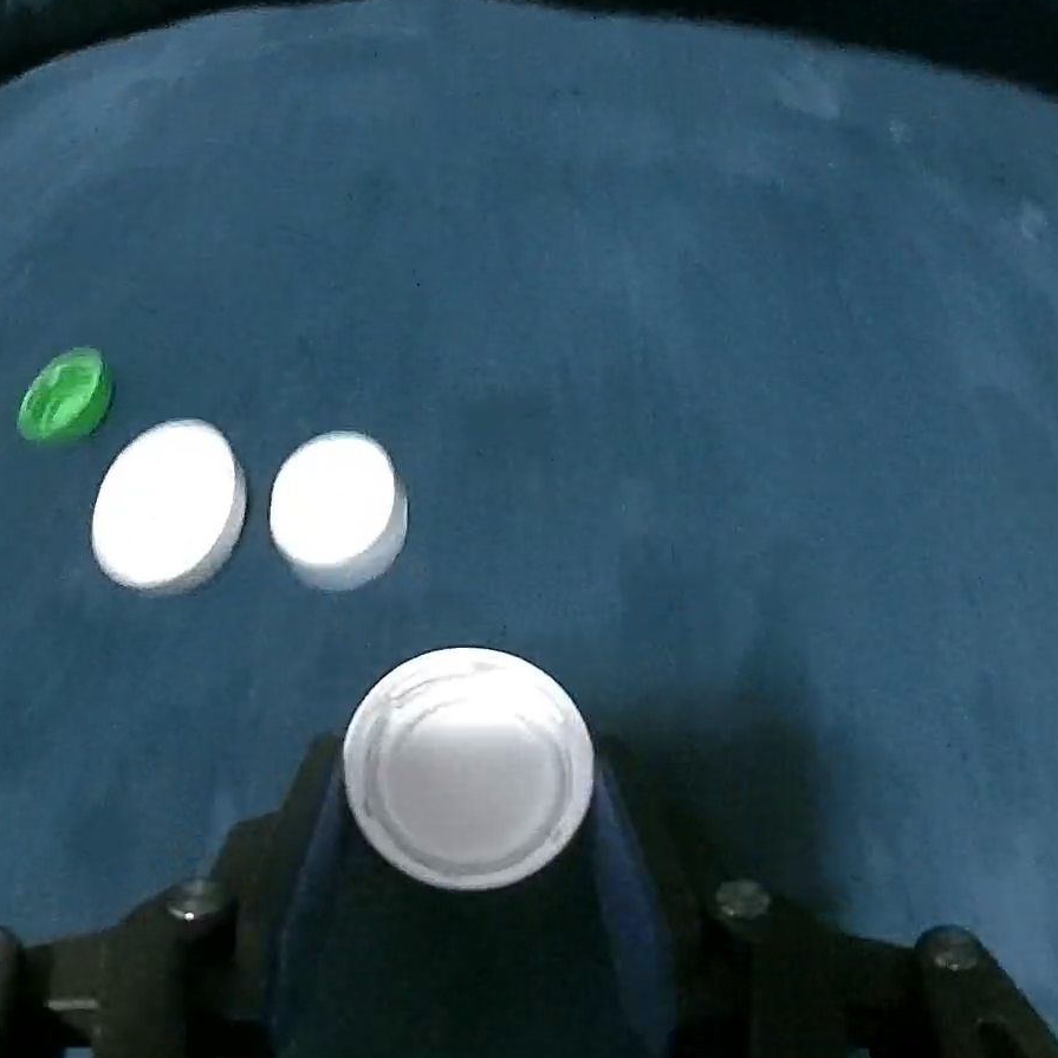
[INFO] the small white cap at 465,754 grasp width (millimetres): 40
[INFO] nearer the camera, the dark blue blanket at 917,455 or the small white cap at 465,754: small white cap
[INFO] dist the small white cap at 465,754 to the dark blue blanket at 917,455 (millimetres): 134
